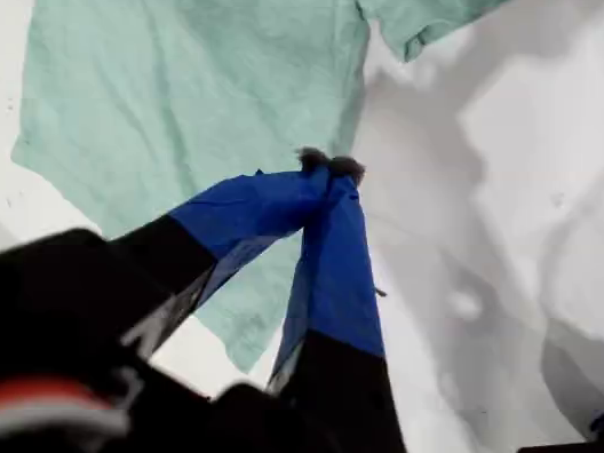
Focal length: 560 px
- pixel of the t-shirt: (180, 71)
